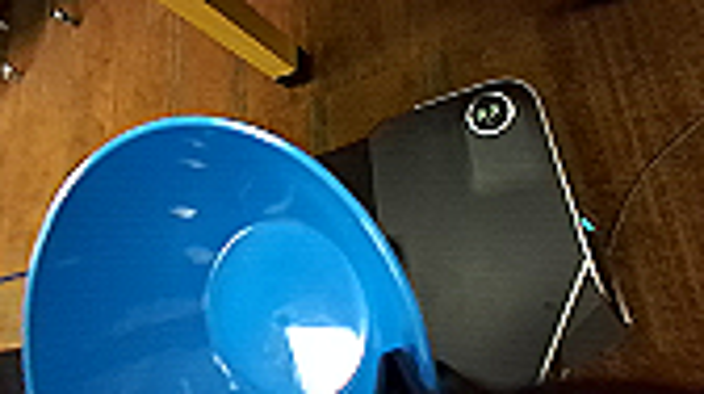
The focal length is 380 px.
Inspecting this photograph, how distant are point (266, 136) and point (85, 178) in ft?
0.264

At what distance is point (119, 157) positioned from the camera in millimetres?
153

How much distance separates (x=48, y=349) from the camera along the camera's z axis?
159 mm

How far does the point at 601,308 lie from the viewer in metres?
0.383

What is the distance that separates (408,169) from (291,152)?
39.4 centimetres

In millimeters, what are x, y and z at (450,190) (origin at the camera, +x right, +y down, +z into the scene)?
(125, -8, 477)

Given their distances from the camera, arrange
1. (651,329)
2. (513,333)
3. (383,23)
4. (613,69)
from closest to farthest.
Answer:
(513,333), (651,329), (613,69), (383,23)

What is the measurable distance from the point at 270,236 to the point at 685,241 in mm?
688

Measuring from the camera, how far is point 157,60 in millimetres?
1493

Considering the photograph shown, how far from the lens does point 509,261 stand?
41.8 centimetres

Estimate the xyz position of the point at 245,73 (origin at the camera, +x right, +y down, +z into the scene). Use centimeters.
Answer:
(-33.0, -38.6, 117.9)

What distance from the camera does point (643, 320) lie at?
601 millimetres

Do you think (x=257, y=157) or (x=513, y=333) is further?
(x=513, y=333)

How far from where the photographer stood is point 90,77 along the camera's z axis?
182.3cm

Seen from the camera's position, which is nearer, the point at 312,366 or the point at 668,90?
the point at 312,366

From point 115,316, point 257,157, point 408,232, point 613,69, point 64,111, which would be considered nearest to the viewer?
point 257,157

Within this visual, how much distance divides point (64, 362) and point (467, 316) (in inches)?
14.58

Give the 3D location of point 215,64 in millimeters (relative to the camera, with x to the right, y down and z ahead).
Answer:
(-455, -445, 1271)

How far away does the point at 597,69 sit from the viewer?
67.8 centimetres

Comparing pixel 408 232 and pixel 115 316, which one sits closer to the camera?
pixel 115 316

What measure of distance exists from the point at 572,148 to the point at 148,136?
720 mm

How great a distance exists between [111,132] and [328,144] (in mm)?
1153

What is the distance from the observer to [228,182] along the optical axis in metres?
0.170
